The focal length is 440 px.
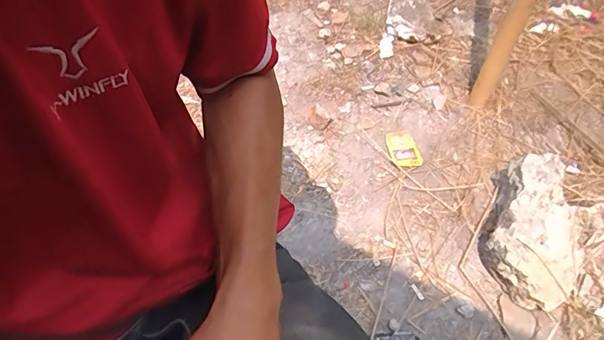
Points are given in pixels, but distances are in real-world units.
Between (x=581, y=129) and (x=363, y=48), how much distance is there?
580 millimetres

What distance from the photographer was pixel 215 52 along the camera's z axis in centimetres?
35.1

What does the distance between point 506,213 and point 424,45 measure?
558 mm

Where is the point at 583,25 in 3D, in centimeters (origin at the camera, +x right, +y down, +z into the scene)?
(78.6, -40.5, 122.9)

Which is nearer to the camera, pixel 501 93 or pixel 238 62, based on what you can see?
pixel 238 62

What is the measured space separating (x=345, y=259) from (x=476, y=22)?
811 millimetres

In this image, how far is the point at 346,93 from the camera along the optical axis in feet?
3.63

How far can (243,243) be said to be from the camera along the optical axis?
326 millimetres

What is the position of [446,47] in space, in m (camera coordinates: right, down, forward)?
(0.396, -0.337, 1.207)

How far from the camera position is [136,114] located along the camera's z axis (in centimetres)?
30.2

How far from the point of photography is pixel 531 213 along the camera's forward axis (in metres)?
0.83

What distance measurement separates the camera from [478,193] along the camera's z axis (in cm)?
95.5

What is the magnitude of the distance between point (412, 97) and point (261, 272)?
0.88m

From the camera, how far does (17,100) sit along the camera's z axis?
0.741 ft

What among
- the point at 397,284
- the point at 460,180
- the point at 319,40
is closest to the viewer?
the point at 397,284

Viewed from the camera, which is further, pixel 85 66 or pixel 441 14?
pixel 441 14

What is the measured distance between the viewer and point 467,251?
2.895ft

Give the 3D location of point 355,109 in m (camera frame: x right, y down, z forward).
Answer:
(0.132, -0.149, 1.083)

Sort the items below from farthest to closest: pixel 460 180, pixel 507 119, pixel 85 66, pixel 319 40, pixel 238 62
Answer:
pixel 319 40, pixel 507 119, pixel 460 180, pixel 238 62, pixel 85 66

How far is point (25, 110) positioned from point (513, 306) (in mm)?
838

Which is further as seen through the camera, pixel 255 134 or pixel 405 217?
pixel 405 217

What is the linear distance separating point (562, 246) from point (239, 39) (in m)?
0.72

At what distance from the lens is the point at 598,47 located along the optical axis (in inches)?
46.72
